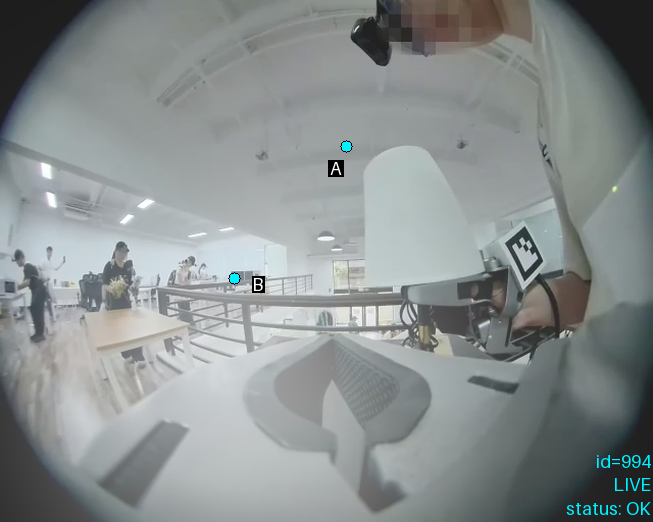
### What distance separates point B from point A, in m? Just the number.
4.91

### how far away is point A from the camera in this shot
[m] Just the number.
2.87

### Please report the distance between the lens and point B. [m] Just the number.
4.55

